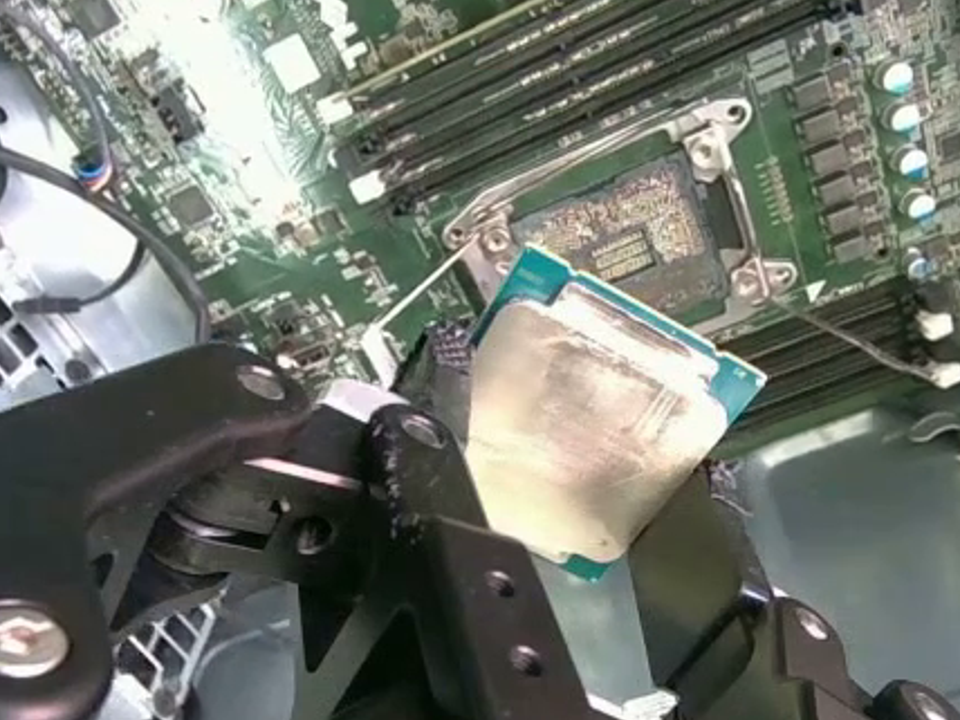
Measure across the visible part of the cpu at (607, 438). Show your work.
Actual span ≈ 4.2 cm
Edges: (470, 359), (684, 482)
Span in the image = sqrt((684 - 470)^2 + (482 - 359)^2) = 247 px
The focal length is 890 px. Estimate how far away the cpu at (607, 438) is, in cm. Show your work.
Distance from the camera = focal length * actual span / span in the image = 890 * 4.2 / 247 = 15.1 cm
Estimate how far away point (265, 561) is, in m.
0.105
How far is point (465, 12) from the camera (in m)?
0.253
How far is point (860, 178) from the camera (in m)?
0.276
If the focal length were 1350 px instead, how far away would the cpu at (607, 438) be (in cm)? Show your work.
Distance from the camera = focal length * actual span / span in the image = 1350 * 4.2 / 247 = 23.0 cm
